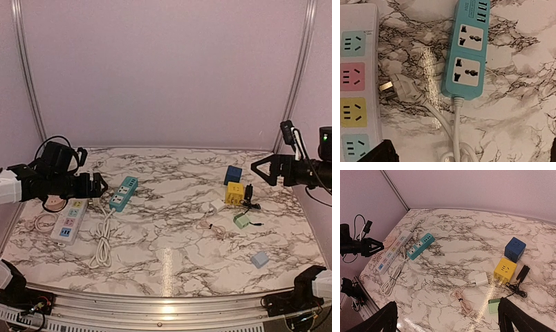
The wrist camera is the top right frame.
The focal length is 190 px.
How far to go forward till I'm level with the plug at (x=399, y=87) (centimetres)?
12.7
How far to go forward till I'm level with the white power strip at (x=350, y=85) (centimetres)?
8.9
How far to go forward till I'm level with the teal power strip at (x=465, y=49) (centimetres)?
16.4
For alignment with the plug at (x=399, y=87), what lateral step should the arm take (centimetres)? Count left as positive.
9.6
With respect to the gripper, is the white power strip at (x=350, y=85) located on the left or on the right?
left
